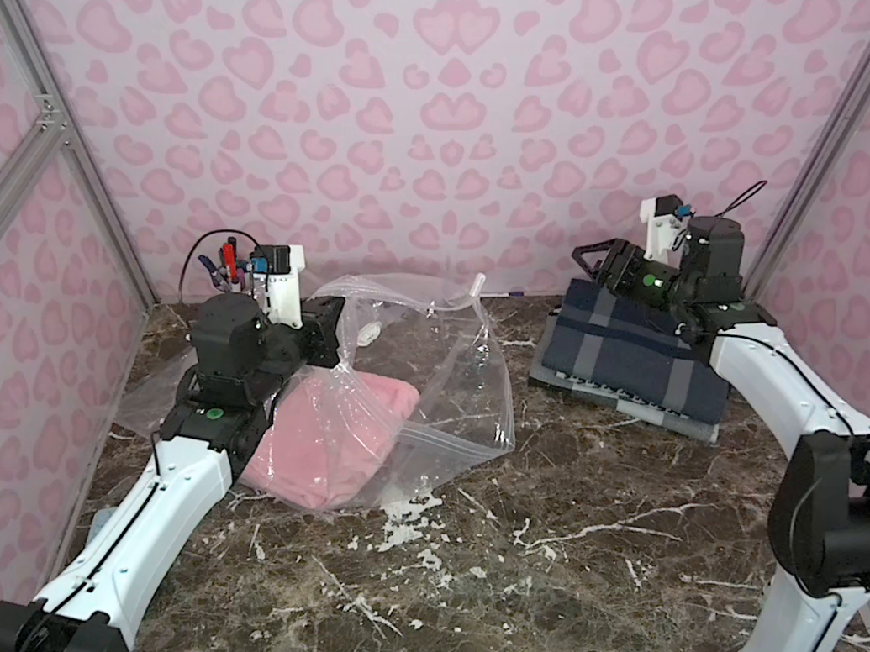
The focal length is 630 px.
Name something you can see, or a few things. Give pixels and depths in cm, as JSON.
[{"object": "grey white checked blanket", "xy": [687, 424], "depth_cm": 101.8}]
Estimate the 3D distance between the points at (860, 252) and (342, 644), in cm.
96.9
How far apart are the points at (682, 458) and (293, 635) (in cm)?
64.8
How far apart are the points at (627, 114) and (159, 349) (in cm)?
90.6
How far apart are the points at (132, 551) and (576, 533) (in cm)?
65.2
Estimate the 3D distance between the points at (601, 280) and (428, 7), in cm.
45.0
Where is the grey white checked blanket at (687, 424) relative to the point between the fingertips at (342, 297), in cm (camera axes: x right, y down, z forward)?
53.0, 18.6, 23.4
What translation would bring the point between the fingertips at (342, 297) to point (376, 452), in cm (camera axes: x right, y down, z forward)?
4.5, 18.5, -4.8
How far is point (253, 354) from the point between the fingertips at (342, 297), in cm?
19.7
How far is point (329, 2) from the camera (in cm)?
87.2
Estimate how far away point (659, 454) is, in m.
1.010
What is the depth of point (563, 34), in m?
0.903
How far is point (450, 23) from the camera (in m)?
0.896
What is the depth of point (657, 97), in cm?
97.2
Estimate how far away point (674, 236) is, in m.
0.822
